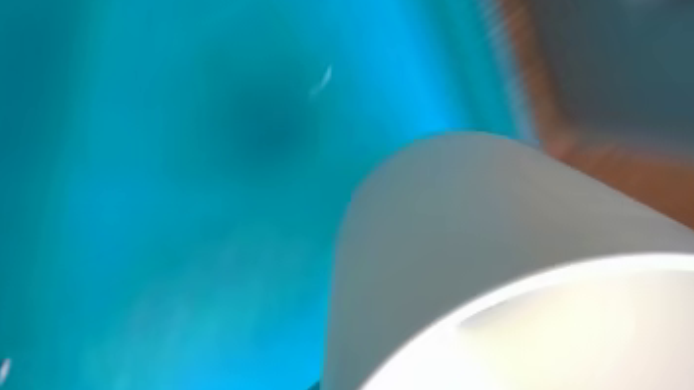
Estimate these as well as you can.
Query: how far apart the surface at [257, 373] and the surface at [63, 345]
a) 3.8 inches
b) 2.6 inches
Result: b) 2.6 inches
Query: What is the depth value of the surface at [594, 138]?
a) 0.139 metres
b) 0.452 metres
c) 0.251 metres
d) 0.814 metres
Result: c) 0.251 metres
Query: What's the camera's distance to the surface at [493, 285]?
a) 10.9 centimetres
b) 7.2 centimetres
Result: b) 7.2 centimetres
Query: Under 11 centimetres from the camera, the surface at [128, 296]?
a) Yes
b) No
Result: b) No
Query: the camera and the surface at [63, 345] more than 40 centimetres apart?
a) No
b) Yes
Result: a) No
